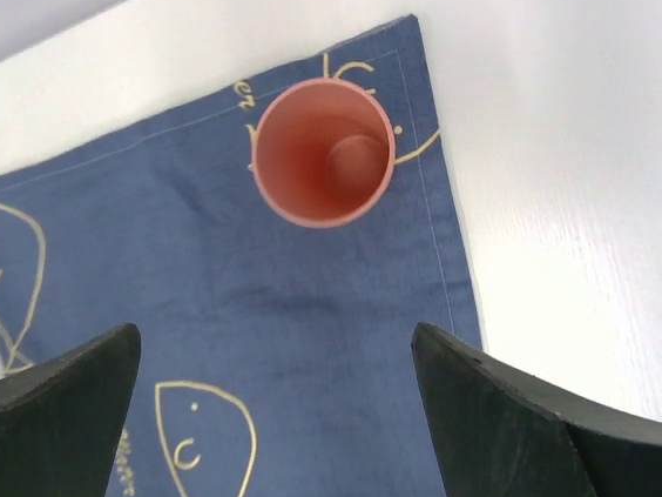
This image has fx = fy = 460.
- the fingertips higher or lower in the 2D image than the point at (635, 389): Higher.
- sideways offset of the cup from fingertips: 3.6 cm right.
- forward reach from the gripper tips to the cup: 24.3 cm.
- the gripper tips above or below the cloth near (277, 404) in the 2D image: Above.
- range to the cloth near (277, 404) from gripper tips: 31.4 cm.
